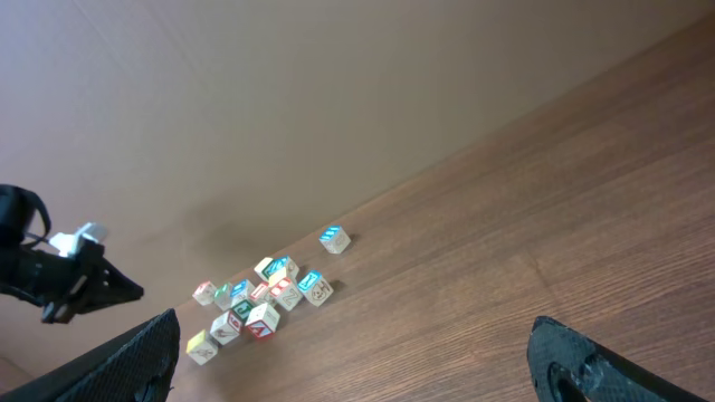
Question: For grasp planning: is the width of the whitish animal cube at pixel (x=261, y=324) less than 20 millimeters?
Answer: No

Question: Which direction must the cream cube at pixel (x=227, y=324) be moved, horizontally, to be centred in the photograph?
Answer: Right

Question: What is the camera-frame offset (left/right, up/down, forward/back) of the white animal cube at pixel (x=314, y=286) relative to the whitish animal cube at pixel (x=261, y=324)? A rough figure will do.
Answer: Right by 69 millimeters / up by 51 millimeters / back by 6 millimeters

